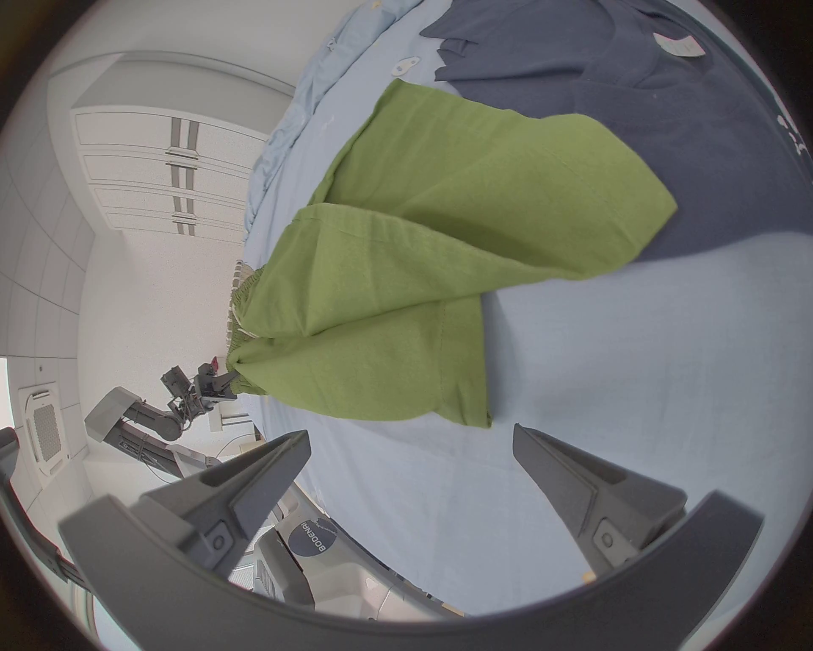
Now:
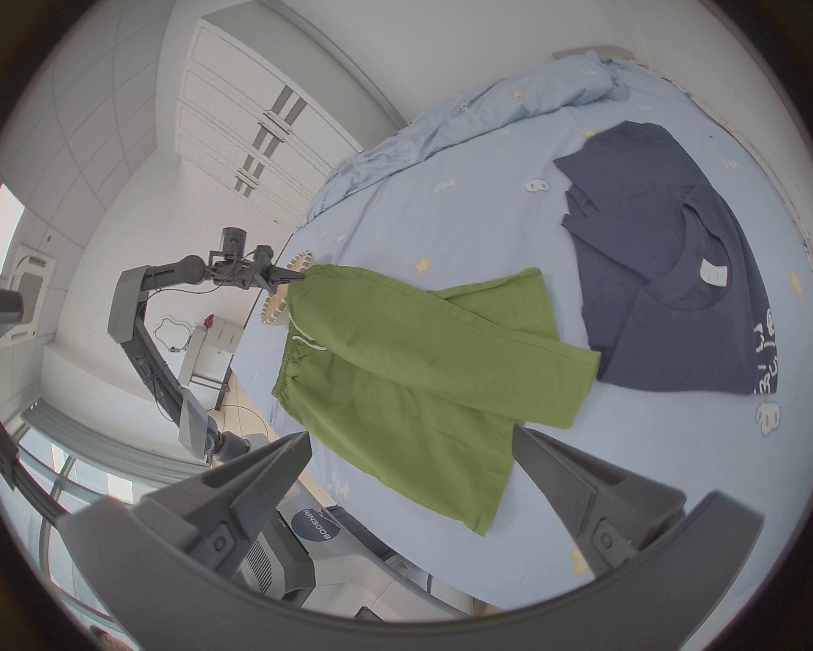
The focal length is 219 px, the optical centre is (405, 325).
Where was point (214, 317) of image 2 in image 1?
[216, 358]
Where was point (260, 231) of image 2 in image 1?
[218, 259]
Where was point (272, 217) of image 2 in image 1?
[224, 242]
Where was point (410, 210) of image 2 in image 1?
[304, 169]
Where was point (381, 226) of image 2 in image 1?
[287, 201]
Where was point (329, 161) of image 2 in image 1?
[247, 164]
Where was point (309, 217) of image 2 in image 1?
[247, 226]
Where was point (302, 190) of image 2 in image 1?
[237, 203]
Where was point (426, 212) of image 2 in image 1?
[314, 162]
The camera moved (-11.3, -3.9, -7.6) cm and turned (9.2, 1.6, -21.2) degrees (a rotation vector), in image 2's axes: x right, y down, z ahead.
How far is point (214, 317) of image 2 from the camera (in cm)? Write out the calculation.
In image 1: (216, 358)
Lens distortion: too large to triangulate
Depth by eye ≈ 245.2 cm
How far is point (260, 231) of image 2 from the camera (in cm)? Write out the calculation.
In image 1: (218, 259)
Lens distortion: too large to triangulate
Depth by eye ≈ 233.9 cm
